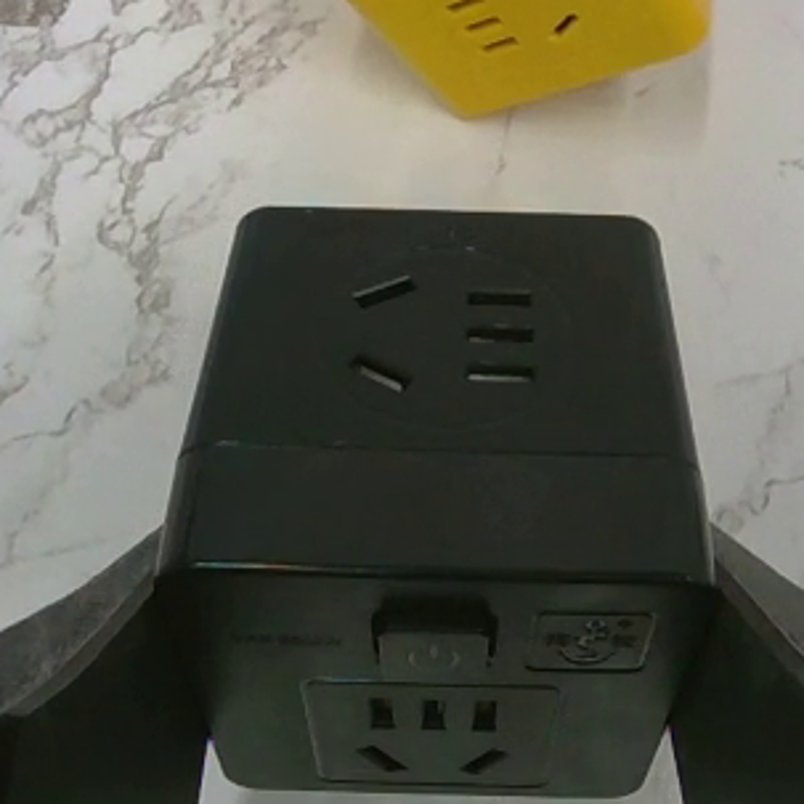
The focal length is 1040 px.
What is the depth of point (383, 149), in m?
0.225
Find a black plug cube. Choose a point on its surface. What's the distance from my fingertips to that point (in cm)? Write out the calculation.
Where the fingertips would meet: at (441, 532), depth: about 14.9 cm
Black plug cube: at (439, 555), depth: about 10.9 cm
Ahead = object depth - fingertip depth = 10.9 - 14.9 = -4.0 cm
Right of the fingertips: about 0.0 cm
Down from the fingertips: about -0.3 cm
Straight-line distance = sqrt(ahead^2 + right^2 + down^2) = sqrt((-4.0)^2 + 0.0^2 + (-0.3)^2) = 4.0 cm
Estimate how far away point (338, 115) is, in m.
0.227
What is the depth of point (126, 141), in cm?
21.8
